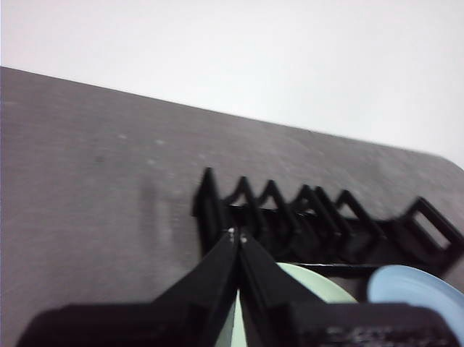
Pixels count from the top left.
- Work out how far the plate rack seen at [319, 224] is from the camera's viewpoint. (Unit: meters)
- Somewhere near 0.494 m.
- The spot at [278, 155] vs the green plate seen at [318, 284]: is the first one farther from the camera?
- Yep.
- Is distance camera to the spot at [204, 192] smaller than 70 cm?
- Yep.
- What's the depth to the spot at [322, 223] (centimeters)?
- Roughly 45.7 cm from the viewpoint.
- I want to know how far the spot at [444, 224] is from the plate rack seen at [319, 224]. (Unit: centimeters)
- roughly 22.3 cm
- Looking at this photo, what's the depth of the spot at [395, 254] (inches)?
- I'd estimate 21.5 in.
